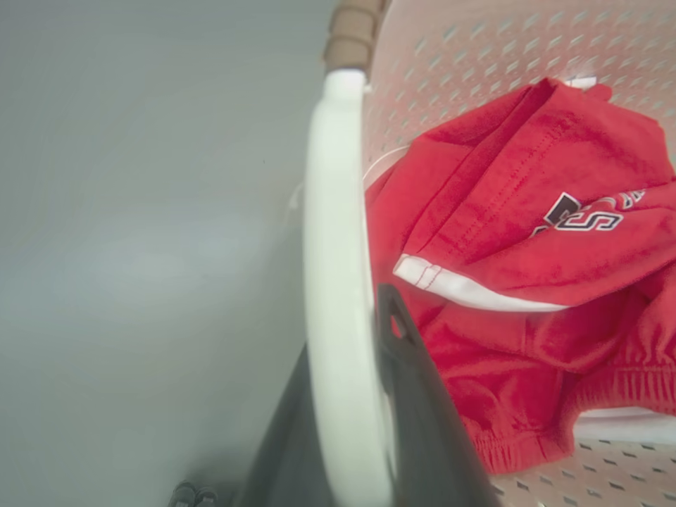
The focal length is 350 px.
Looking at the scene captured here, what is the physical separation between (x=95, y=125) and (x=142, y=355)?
0.24m

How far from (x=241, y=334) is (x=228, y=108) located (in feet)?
0.81

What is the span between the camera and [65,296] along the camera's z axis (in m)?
0.37

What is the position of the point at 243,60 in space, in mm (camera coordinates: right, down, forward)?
(-103, -214, 404)

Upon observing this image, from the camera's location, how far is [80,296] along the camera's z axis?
371 mm

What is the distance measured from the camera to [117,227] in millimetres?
379

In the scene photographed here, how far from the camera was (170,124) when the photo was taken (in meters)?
0.39

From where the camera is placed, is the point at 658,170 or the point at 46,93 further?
the point at 46,93

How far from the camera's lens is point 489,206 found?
0.21 meters

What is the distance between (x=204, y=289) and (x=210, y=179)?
120mm

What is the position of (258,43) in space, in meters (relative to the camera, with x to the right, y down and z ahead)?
(-0.089, -0.236, 0.406)

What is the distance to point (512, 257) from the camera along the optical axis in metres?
0.18

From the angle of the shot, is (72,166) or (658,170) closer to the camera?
(658,170)

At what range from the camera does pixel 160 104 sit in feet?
1.28

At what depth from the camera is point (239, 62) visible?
403 millimetres

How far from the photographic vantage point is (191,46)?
1.298 feet

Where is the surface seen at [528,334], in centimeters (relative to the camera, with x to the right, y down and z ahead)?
(11.4, 4.9, 19.6)

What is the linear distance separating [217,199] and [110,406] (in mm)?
234

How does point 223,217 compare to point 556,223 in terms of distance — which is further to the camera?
point 223,217

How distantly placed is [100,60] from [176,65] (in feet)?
0.24

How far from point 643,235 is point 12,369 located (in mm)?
544
